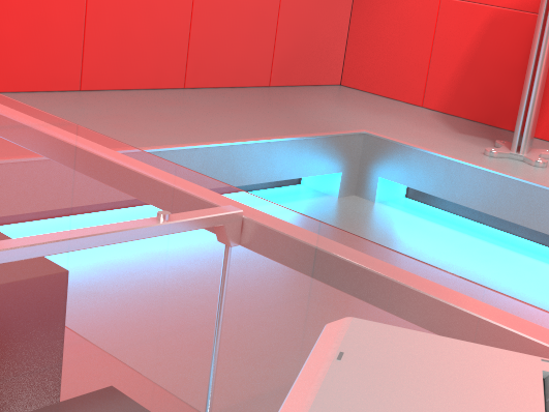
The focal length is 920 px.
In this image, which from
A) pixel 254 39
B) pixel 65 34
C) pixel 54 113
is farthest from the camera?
pixel 254 39

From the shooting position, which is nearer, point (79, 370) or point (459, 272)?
point (79, 370)

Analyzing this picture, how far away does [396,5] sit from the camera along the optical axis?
4.22m

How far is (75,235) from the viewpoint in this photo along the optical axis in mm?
605

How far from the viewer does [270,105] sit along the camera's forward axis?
12.2 feet

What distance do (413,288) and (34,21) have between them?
2.89 metres

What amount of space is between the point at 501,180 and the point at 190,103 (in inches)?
48.1

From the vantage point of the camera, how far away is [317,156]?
10.8ft

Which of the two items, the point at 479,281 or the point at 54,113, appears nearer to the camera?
the point at 479,281

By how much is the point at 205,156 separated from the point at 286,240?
2253 millimetres

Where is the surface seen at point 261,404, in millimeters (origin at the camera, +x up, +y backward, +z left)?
(-90, -417, 6)

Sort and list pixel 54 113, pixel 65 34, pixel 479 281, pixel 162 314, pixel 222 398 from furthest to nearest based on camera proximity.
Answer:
pixel 65 34 > pixel 54 113 > pixel 479 281 > pixel 162 314 > pixel 222 398

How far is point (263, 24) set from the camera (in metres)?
4.02

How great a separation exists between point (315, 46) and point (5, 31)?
1.59m

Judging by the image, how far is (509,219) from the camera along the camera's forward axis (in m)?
3.04

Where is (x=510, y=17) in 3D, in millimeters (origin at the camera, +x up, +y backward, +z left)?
(796, -3820, -995)

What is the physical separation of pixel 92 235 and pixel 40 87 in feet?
9.34

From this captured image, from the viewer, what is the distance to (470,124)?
3.91 m

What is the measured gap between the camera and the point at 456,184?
317cm

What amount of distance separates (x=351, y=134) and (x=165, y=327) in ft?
9.61

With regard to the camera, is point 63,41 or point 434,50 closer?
point 63,41

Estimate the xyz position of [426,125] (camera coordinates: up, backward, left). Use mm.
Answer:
(329, -3737, -625)

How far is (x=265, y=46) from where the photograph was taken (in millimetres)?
4068
